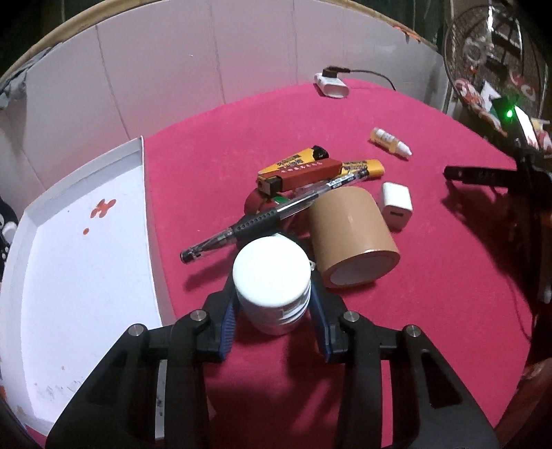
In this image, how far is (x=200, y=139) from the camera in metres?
0.271

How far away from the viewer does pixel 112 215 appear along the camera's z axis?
186mm

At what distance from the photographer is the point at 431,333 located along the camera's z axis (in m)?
0.104

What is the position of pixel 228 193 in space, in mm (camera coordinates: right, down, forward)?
(-42, -31, 196)

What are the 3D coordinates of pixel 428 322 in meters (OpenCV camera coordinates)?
(0.110, 0.068, 0.109)

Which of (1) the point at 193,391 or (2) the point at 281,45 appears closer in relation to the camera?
(1) the point at 193,391

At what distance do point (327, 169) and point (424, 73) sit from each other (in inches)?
56.21

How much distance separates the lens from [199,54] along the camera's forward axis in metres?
0.264

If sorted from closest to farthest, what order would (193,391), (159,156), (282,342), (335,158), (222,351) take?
1. (193,391)
2. (222,351)
3. (282,342)
4. (335,158)
5. (159,156)

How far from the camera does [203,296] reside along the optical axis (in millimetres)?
135

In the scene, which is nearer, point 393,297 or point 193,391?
point 193,391

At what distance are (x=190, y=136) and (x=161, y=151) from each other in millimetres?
48

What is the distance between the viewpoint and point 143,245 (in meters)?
0.161

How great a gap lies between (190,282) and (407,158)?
0.279m

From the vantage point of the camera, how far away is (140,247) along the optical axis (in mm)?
159

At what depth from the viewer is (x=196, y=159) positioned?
0.787ft

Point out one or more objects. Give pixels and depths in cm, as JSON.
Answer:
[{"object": "white tray", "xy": [145, 193], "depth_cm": 15.1}, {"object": "white charger plug", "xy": [396, 205], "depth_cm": 14.5}, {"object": "brown tape roll", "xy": [348, 231], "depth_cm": 10.6}, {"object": "white-lidded jar", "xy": [271, 276], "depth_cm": 8.1}, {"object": "black pen", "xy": [262, 221], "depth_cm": 12.6}]

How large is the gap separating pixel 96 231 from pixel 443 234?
352 mm
